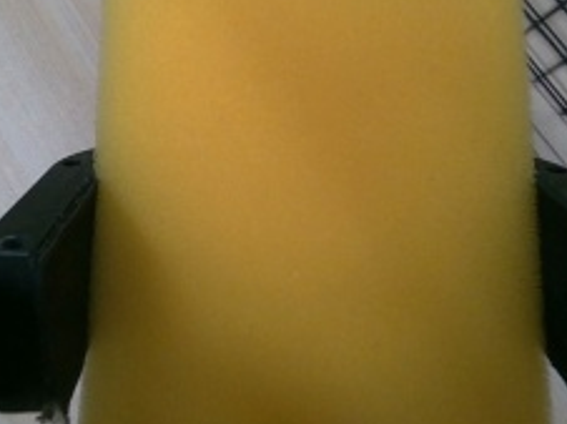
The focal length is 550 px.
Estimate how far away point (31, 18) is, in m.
0.176
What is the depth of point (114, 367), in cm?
8.0
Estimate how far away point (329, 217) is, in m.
0.078
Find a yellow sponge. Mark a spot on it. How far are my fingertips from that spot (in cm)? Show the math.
Where the fingertips would meet: pixel (293, 172), depth: about 11.2 cm
Yellow sponge: pixel (309, 166), depth: about 7.9 cm
Forward = object depth - fingertip depth = 7.9 - 11.2 = -3.3 cm
Right of the fingertips: about 0.0 cm
Down from the fingertips: about -0.3 cm
Total distance = sqrt(forward^2 + right^2 + down^2) = sqrt((-3.3)^2 + 0.0^2 + (-0.3)^2) = 3.3 cm
